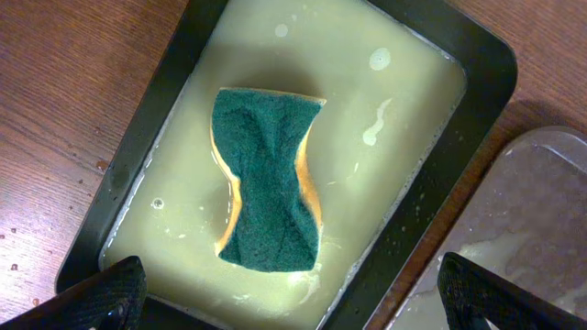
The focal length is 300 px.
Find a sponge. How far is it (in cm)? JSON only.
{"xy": [268, 179], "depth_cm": 18.3}
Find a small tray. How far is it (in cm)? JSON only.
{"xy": [481, 68], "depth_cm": 19.7}
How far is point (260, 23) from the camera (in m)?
0.197
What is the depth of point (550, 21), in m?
0.219
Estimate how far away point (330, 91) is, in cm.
20.8
